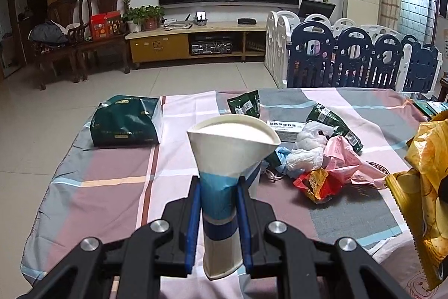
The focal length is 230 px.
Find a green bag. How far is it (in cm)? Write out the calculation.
Pixel: (127, 125)
Endpoints: (124, 95), (124, 146)
Apparent span = 146 - 95 = 51 px
Physical span: about 10.9 cm
Depth = focal length * physical span / apparent span = 230 * 10.9 / 51 = 49.2 cm
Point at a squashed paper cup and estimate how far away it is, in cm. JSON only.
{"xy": [232, 170], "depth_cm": 11.1}
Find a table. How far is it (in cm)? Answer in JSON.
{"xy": [107, 204], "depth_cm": 33.9}
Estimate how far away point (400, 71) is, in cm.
155.6
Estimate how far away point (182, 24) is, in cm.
227.7
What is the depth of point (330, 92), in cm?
68.1
